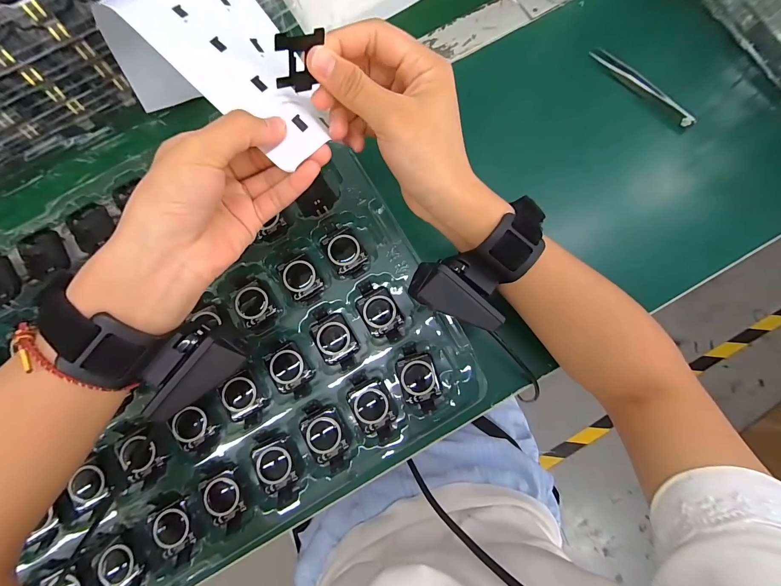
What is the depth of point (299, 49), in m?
0.182
